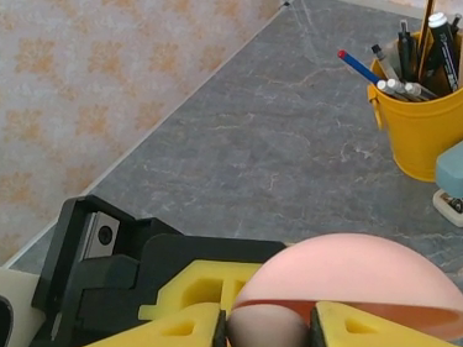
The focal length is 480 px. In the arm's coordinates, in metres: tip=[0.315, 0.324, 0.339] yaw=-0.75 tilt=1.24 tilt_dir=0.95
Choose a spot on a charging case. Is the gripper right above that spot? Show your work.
Charging case: pixel (352, 278)
Going straight down, the gripper lands at: (272, 325)
Error right in the image ≈ 0.017 m
Error up in the image ≈ 0.005 m
Image right, in the arm's axes = (cos(yaw), sin(yaw)) = (cos(-0.75), sin(-0.75)) = (0.732, -0.682)
Image up, in the arm's axes = (-sin(yaw), cos(yaw)) = (0.682, 0.732)
Move = error right × image right + error up × image up = 0.017 × (0.732, -0.682) + 0.005 × (0.682, 0.732) = (0.016, -0.008) m
Target = tip + move = (0.315, 0.324) + (0.016, -0.008) = (0.331, 0.316) m
Distance to move = √(0.016² + (-0.008)²) = 0.018 m
Lined up (within 0.02 m)? 0.018 < 0.02, so yes
